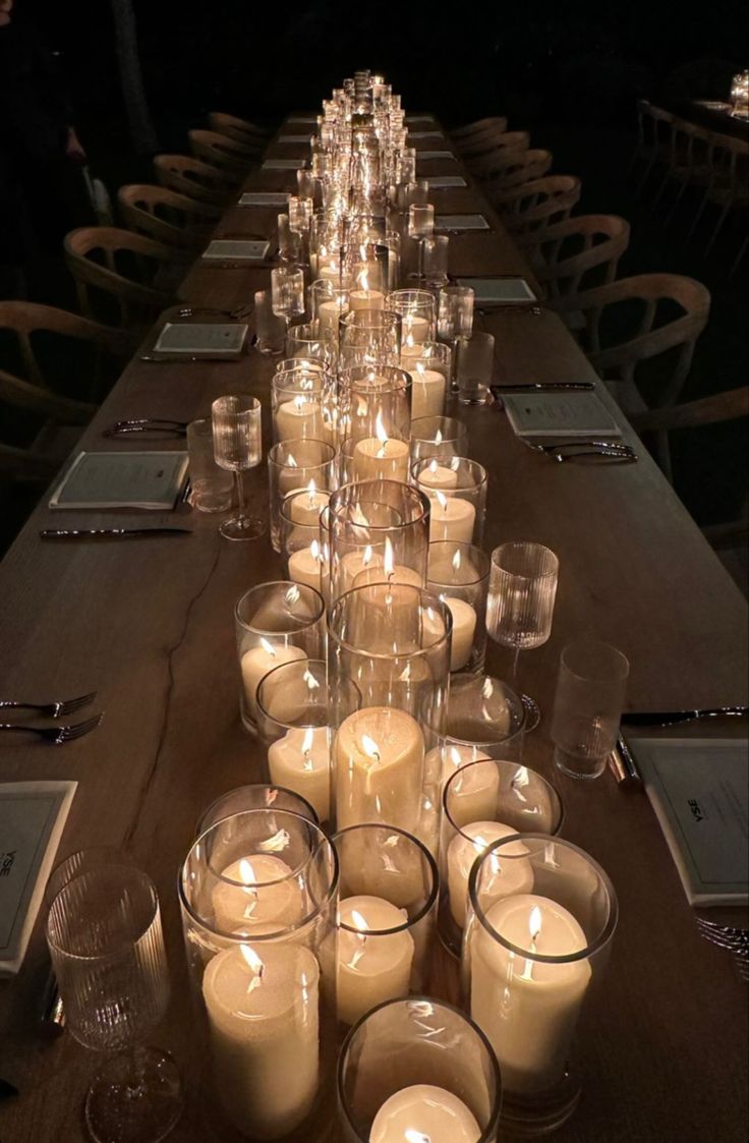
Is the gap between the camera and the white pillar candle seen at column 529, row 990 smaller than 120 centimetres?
Yep
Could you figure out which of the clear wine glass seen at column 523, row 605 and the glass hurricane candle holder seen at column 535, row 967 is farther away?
clear wine glass
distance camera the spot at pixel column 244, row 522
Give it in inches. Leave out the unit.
59.4
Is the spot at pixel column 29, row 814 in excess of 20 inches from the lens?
Yep
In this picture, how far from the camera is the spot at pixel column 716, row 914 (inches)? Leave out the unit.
41.4
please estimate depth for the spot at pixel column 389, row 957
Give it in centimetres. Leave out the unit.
93.1
